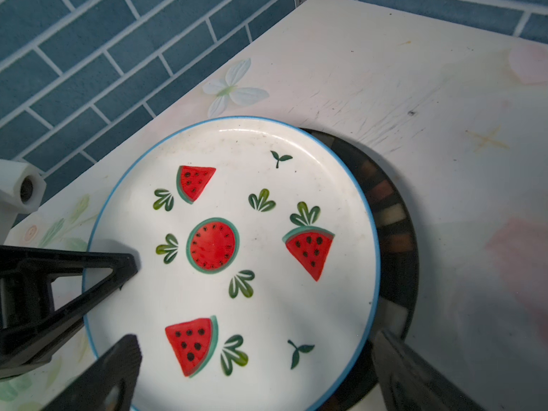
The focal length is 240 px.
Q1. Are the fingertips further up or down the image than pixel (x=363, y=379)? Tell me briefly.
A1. In the image, the fingertips appear further up.

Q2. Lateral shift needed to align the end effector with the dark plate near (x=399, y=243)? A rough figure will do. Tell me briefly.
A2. About 0.10 meters to the right.

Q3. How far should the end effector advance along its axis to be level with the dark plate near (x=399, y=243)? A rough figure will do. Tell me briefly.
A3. Roughly 0.07 meters.

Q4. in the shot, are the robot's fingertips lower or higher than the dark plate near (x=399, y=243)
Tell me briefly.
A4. The robot's fingertips are lower in the shot.

